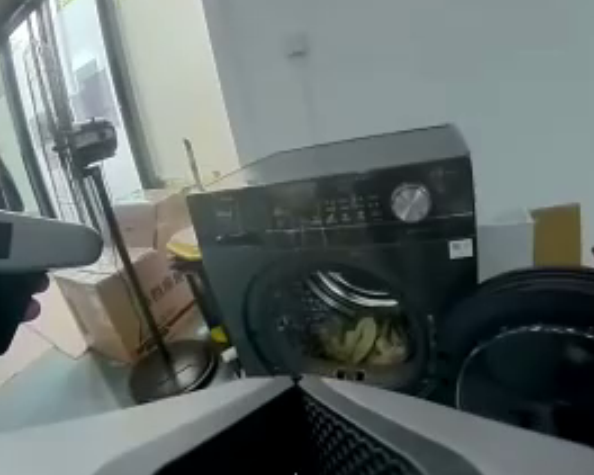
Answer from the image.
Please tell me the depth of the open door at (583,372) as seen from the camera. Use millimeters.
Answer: approximately 364 mm
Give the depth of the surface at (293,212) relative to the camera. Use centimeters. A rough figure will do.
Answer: approximately 62 cm
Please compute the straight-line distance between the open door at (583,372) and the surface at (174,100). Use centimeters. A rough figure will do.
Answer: approximately 209 cm
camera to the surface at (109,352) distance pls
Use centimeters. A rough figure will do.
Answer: approximately 157 cm
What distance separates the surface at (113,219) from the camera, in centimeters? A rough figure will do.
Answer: approximately 119 cm
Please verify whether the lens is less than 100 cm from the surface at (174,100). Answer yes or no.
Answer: no
